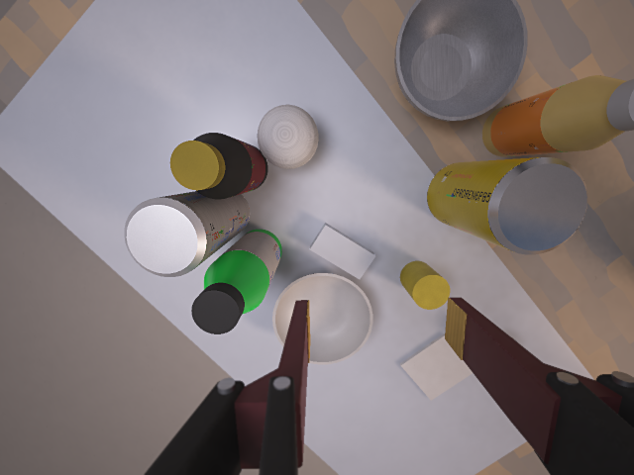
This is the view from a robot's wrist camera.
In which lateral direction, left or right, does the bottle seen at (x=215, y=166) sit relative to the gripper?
left
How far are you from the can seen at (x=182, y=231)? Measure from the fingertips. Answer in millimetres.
130 millimetres
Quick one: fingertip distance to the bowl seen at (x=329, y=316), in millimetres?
207 millimetres
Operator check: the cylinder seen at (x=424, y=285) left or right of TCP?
right
